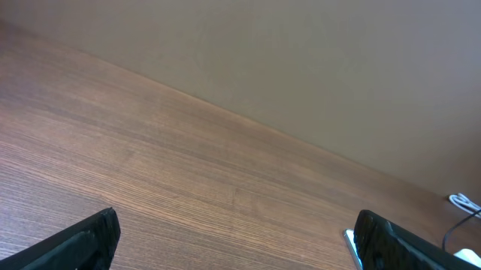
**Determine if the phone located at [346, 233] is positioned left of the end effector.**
Nope

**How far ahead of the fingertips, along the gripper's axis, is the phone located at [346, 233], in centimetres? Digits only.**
21.8

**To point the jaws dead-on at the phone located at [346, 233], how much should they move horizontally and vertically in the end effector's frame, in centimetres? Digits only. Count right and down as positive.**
[17.6, 24.9]

